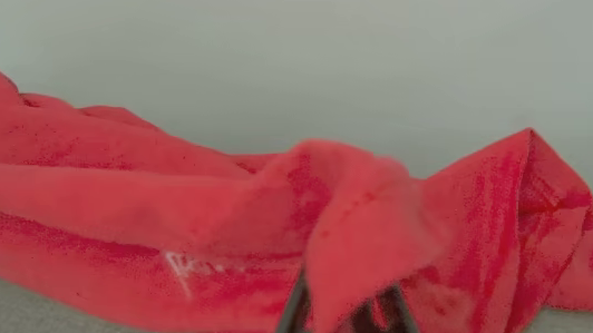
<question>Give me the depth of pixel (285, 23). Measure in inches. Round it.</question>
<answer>15</answer>
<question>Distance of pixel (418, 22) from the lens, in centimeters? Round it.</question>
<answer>35</answer>
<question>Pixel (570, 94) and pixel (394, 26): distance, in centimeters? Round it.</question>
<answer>13</answer>
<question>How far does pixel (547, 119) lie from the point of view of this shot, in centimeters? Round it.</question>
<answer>38</answer>
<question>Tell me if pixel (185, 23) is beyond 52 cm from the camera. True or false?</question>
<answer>False</answer>
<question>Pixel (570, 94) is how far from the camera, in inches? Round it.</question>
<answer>14</answer>
